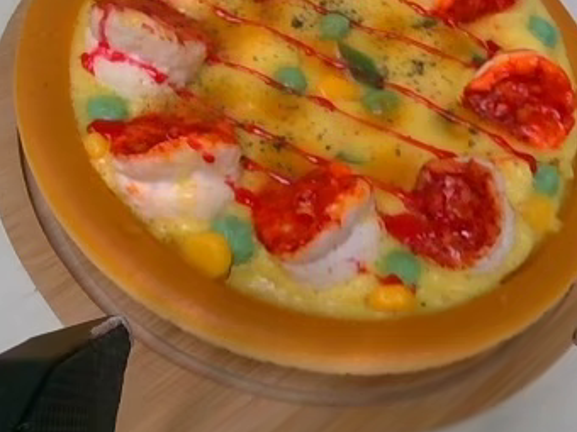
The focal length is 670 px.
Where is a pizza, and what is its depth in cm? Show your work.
Position in the image: (326, 94)
Edges: (83, 135), (569, 69)
Apparent size = sqrt((569 - 83)^2 + (135 - 69)^2) = 490 px
Real size: about 13.1 cm
Depth = focal length * real size / apparent size = 670 * 13.1 / 490 = 17.9 cm
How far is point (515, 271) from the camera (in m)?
0.167
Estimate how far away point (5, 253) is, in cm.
16.5
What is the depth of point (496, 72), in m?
0.180
